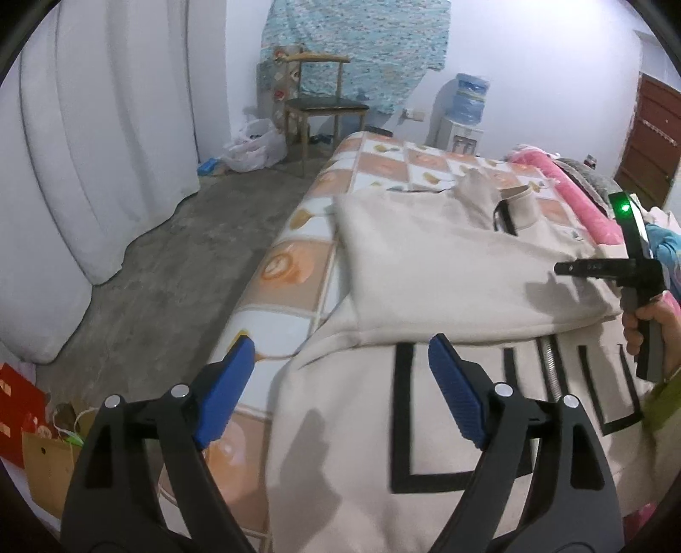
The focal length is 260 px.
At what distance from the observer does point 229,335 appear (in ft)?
0.705

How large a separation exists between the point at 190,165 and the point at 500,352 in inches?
62.20

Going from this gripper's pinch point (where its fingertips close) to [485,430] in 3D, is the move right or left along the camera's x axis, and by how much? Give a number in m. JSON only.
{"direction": "right", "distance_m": 0.041}

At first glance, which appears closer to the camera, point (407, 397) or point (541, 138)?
point (407, 397)

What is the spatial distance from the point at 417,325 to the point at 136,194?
1.255 meters

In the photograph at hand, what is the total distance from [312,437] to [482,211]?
0.356m

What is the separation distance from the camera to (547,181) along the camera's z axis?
0.511 m

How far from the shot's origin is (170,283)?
0.820 metres

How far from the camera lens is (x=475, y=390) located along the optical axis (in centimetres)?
7.1

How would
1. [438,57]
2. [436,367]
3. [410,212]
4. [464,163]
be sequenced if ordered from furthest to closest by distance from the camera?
[438,57], [464,163], [410,212], [436,367]

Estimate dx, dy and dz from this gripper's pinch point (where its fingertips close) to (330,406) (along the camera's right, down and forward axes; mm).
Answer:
(-7, 60, 37)

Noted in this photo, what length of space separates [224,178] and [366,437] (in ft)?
5.074

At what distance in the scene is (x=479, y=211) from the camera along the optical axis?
339mm

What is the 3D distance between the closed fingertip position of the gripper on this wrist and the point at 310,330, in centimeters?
8.9

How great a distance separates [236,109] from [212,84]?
0.863 feet

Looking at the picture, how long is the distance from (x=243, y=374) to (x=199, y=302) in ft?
2.665

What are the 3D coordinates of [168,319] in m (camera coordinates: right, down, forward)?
(-0.572, 0.156, 0.721)

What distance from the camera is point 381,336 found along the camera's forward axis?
0.662ft

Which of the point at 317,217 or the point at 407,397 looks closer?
the point at 407,397

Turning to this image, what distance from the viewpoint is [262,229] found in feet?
3.469

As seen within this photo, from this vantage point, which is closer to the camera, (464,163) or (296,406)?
(296,406)

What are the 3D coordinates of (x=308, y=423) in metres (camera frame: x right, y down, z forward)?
(-0.023, 0.105, 0.159)

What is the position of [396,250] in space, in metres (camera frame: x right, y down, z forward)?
(0.055, -0.022, 0.260)

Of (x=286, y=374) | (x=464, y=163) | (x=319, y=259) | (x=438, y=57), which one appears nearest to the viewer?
(x=286, y=374)

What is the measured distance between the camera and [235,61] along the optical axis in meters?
1.110

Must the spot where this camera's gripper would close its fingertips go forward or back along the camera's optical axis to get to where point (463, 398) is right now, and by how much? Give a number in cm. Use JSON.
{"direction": "back", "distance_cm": 5.7}

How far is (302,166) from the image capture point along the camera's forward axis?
1446 mm
